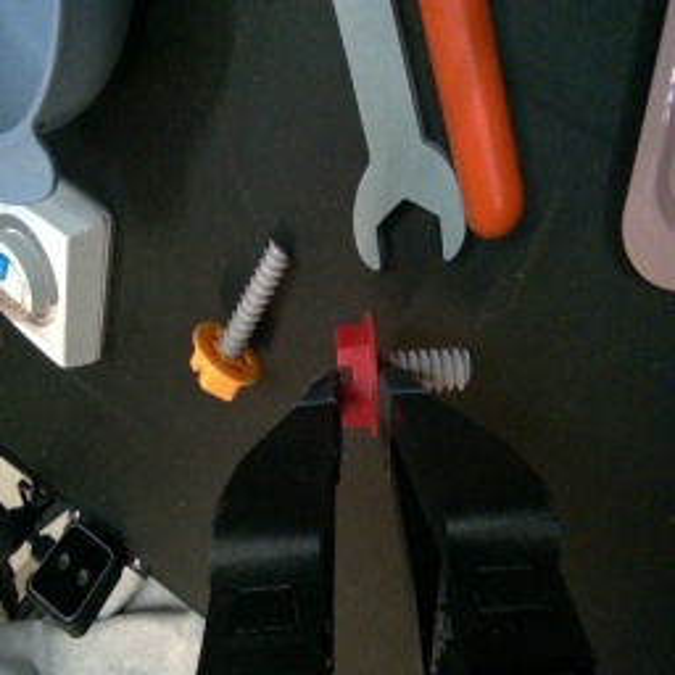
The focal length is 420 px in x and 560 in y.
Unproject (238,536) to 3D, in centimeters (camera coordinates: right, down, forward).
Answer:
(-1.7, 2.6, 7.1)

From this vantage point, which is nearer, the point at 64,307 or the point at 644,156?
the point at 644,156

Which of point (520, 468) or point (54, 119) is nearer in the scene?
point (520, 468)

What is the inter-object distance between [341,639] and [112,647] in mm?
502

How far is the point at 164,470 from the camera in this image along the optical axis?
0.954 feet

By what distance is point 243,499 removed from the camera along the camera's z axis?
0.247ft

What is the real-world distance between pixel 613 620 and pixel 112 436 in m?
0.318

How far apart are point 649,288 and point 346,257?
11.5cm

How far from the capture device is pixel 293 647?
65mm

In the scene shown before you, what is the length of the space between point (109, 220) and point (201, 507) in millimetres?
153

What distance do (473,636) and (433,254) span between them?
124mm

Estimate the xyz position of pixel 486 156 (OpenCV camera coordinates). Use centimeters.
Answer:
(5.1, -4.6, 14.0)

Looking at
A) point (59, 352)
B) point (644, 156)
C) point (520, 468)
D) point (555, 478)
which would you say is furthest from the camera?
point (59, 352)

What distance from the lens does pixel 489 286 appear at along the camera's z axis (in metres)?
0.166

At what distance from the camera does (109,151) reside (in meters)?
0.222

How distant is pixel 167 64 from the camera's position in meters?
0.193

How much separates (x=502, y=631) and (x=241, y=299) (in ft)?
0.528

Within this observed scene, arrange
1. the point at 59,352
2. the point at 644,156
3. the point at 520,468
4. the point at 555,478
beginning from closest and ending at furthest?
the point at 520,468 → the point at 644,156 → the point at 555,478 → the point at 59,352

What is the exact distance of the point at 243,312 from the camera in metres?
0.197

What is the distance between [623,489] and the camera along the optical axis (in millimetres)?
169

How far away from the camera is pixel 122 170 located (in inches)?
8.77

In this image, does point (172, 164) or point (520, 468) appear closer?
point (520, 468)

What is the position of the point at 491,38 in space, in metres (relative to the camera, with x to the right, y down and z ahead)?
(0.050, -0.073, 0.133)
